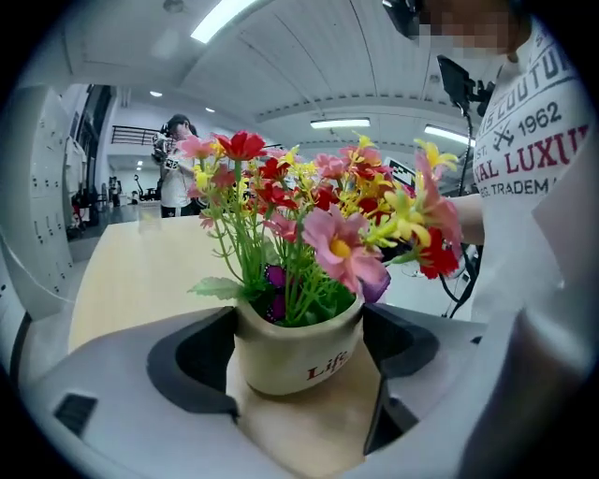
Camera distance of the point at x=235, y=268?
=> It's about 0.333m away.
